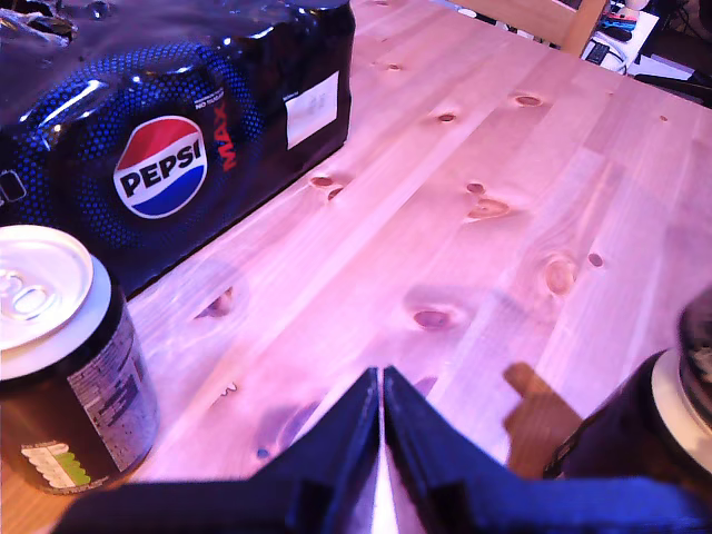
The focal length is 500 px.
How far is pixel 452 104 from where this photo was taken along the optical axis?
1.674ft

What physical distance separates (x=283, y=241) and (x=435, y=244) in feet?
0.365

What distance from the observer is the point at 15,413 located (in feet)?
0.544

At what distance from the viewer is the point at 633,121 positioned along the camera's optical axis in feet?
1.765

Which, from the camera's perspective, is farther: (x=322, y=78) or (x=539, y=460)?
(x=322, y=78)

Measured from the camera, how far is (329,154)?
1.376 ft

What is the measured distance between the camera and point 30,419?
0.171 metres

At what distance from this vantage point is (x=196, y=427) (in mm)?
257

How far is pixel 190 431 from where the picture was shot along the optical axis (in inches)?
10.07

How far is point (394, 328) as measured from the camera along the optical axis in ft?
1.034

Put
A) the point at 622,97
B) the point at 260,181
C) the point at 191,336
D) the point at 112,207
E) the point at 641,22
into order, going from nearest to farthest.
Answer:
the point at 112,207, the point at 191,336, the point at 260,181, the point at 622,97, the point at 641,22

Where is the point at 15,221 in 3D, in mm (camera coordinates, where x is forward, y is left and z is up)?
(217, 150, 22)

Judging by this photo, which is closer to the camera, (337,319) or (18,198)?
(18,198)

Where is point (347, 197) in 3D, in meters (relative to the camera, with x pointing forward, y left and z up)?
(0.392, 0.012, 0.059)

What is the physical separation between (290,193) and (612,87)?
1.395ft

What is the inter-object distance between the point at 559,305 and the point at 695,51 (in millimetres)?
2720

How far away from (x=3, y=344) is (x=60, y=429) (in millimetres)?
46

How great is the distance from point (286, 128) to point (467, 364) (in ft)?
0.654

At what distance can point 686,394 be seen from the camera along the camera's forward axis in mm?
171

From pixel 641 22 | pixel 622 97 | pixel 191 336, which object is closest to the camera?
pixel 191 336

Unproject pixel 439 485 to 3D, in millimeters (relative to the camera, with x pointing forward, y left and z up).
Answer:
(74, -11, -31)

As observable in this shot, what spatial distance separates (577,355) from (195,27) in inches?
11.95
